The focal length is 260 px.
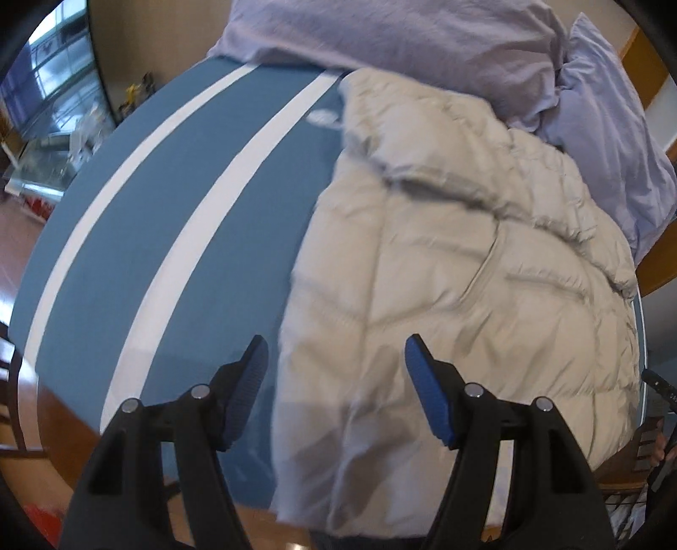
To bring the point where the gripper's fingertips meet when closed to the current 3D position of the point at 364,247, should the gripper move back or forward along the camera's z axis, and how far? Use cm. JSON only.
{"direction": "forward", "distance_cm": 3.3}

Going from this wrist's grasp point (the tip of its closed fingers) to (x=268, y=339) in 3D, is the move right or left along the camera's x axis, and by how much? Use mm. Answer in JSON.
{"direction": "left", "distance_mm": 43}

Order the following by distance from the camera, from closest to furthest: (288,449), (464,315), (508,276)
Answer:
(288,449)
(464,315)
(508,276)

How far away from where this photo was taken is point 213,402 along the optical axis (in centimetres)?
6.8

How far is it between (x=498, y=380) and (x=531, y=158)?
264mm

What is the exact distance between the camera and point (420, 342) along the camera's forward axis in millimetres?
104

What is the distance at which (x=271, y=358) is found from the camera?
0.501 feet

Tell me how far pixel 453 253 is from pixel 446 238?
0.51 inches

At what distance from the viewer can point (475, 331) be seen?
5.71 inches

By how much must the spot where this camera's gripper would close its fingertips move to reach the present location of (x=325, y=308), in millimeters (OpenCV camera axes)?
(-7, -17, 14)

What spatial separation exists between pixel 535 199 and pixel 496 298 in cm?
14.5

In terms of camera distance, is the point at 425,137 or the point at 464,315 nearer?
the point at 464,315

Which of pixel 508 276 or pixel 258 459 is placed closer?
pixel 258 459

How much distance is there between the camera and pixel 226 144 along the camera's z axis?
0.22 m

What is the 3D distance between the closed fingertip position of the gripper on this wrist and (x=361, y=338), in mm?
15

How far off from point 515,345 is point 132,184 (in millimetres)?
351

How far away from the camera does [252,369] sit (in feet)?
0.31

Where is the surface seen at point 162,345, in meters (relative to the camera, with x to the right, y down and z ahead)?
(-0.116, 0.046, 0.141)

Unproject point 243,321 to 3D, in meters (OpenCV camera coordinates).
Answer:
(-0.061, 0.029, 0.158)

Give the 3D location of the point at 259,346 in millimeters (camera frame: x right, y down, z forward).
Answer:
(-33, 30, 104)

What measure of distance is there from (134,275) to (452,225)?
0.812 ft

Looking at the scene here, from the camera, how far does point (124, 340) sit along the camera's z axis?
0.440 ft

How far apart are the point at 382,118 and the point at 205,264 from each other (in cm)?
19.1

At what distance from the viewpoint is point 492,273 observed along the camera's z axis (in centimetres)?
16.8

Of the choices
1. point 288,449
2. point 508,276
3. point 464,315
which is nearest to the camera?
point 288,449

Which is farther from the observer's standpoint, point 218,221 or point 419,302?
point 218,221

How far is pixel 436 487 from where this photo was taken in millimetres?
100
